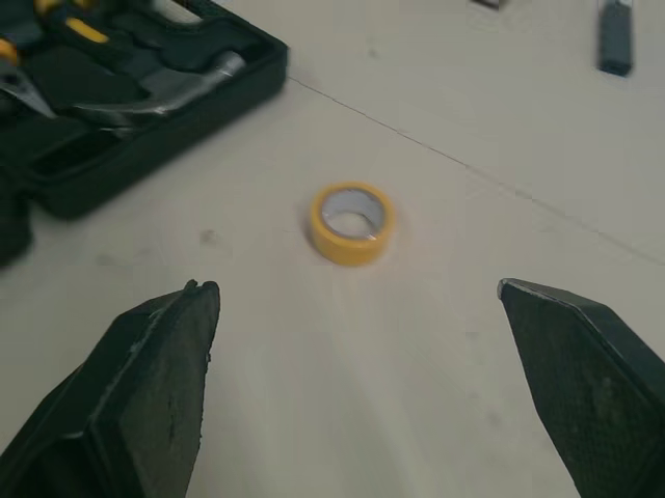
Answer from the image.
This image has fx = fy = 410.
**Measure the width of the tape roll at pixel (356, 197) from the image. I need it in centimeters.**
~4.5 cm

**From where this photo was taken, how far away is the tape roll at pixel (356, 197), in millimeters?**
~229 mm

